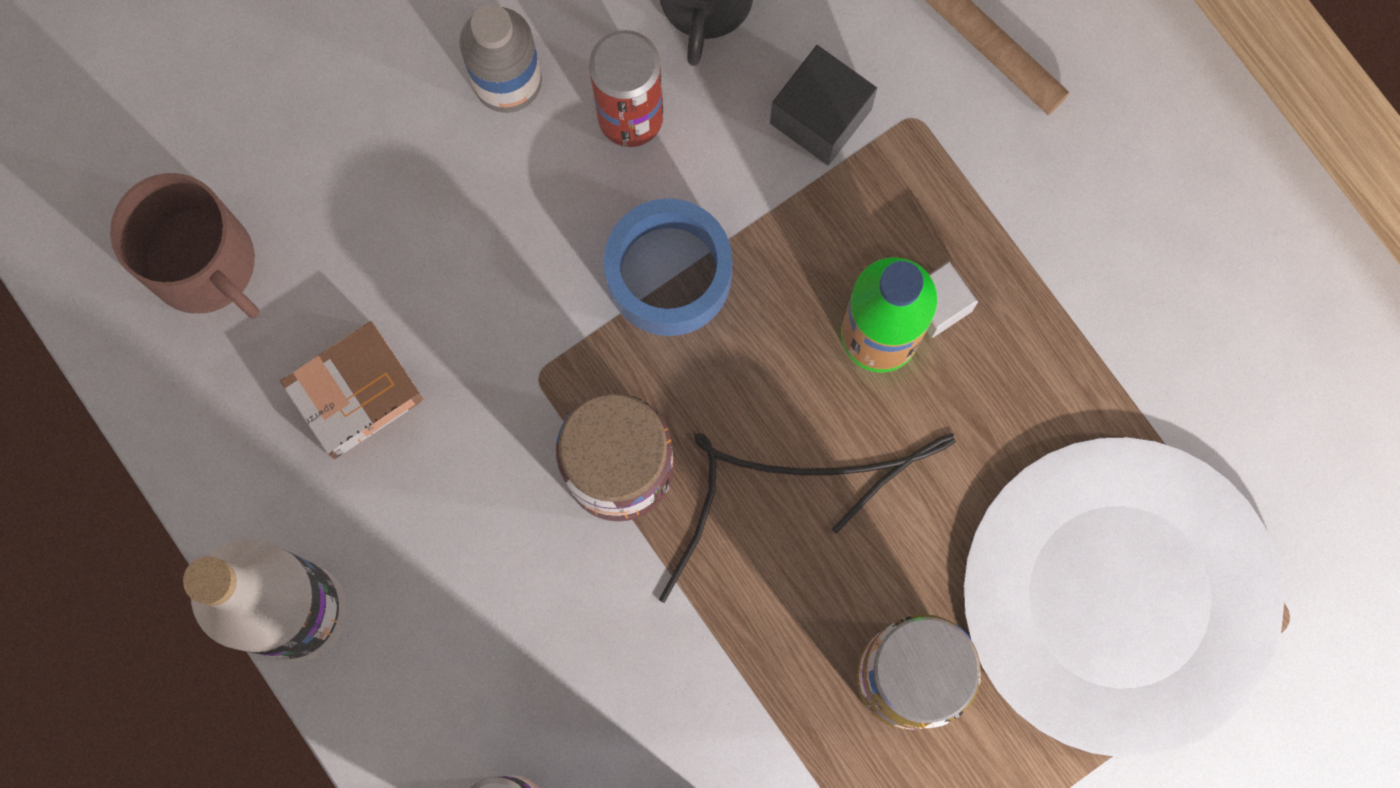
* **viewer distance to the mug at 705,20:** 1.64 meters.
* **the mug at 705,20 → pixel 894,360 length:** 0.31 meters.
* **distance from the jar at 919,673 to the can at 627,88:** 0.48 meters.
